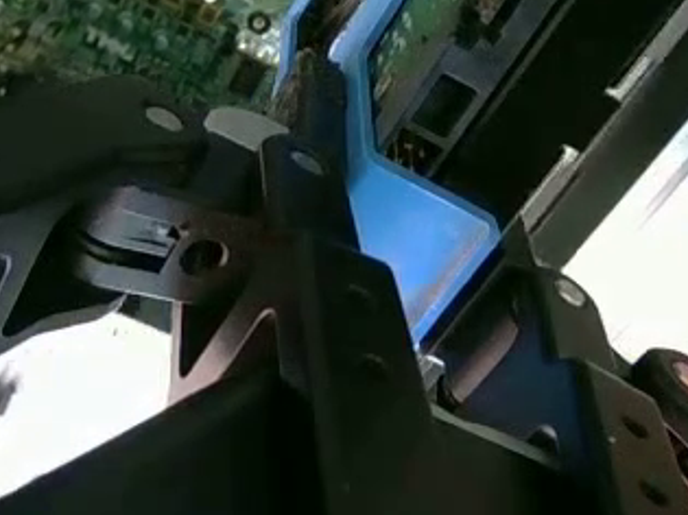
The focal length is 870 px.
(1) How much farther than point column 84, row 280 is point column 651, row 94 from the camera in meters? Tell me briefly.
Solution: Point column 651, row 94 is 0.178 metres farther back.
(2) How much farther than point column 488, row 267 is point column 9, row 474 from the camera in meters? Tell me briefly.
Solution: Point column 9, row 474 is 0.495 metres farther back.
(3) How much farther than point column 586, row 450 is the blue bracket near column 402, row 225 from the camera in meters? Tell me briefly.
Solution: The blue bracket near column 402, row 225 is 0.040 metres farther back.
(4) Give me the range from the camera to point column 311, row 9. Answer in meters. Tell me briefly.
Solution: Point column 311, row 9 sits about 0.217 metres away.
(5) Can you tell how far point column 444, row 217 is from the camera in meters? Tell me briefly.
Solution: Maybe 0.130 metres.
(6) In the actual world, the blue bracket near column 402, row 225 is how far from point column 488, row 267 in meters? Tell me briefly.
Solution: 0.015 metres
